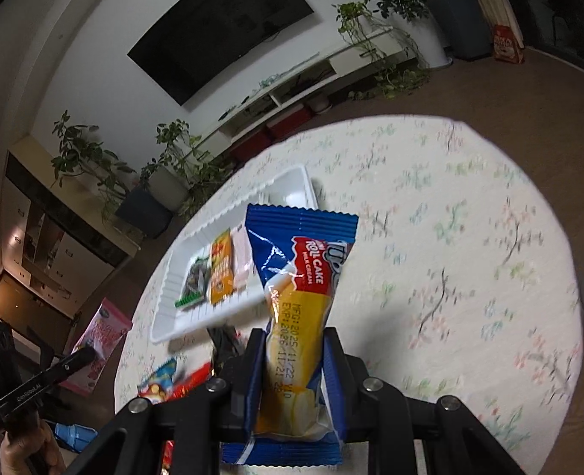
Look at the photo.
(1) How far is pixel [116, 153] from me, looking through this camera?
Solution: 199.7cm
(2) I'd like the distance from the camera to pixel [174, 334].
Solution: 28.5cm
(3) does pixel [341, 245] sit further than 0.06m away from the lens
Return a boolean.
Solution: True
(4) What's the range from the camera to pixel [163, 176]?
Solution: 205.4cm
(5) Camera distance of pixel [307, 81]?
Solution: 179.4cm
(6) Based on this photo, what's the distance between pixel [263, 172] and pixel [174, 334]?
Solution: 33.3cm
